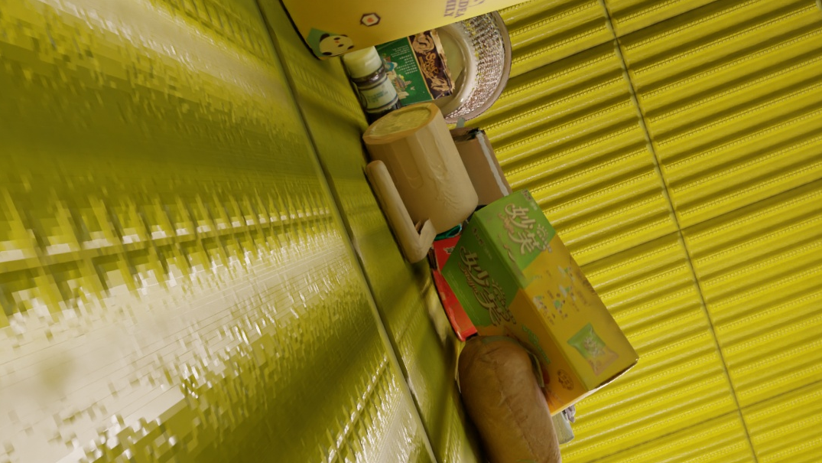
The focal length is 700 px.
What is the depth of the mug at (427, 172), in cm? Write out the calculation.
Edges: (390, 112), (446, 232)
Physical span ≈ 12.6 cm
Span in the image = √((446 - 390)² + (232 - 112)²) = 132 px
Distance from the camera = focal length × physical span / span in the image = 700 × 12.6 / 132 = 66.8 cm
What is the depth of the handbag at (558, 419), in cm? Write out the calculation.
Edges: (494, 336), (573, 440)
Physical span ≈ 19.0 cm
Span in the image = √((573 - 494)² + (440 - 336)²) = 131 px
Distance from the camera = focal length × physical span / span in the image = 700 × 19.0 / 131 = 101.5 cm
